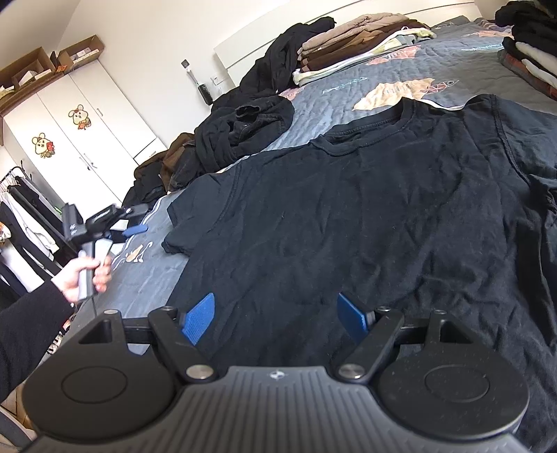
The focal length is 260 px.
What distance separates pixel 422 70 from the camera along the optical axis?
0.54 metres

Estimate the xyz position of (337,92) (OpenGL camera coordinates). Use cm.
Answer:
(20.4, 47.2, -75.2)

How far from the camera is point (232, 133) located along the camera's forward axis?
697mm

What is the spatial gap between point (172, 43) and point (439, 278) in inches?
90.51

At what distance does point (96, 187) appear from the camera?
5.808 ft

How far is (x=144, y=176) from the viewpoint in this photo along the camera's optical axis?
1.31 meters

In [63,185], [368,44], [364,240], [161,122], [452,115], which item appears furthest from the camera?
[161,122]

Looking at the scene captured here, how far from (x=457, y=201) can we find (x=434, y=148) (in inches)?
4.48

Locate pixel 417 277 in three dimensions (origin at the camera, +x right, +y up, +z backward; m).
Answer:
(0.118, -0.036, -0.191)

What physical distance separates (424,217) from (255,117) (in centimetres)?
58.4

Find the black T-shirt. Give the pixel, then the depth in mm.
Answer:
(365, 216), 281 mm

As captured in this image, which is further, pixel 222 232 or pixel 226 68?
pixel 226 68

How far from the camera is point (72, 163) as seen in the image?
1.58 meters

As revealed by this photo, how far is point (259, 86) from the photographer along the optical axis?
4.080 ft

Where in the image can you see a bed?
[435, 83]

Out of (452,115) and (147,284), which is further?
(147,284)

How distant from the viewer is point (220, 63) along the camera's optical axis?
162.2 centimetres

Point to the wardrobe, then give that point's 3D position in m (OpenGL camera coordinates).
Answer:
(80,122), at (-1.711, 0.984, -1.632)

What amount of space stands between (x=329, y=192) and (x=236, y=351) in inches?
9.35

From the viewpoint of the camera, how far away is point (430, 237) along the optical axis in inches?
8.08
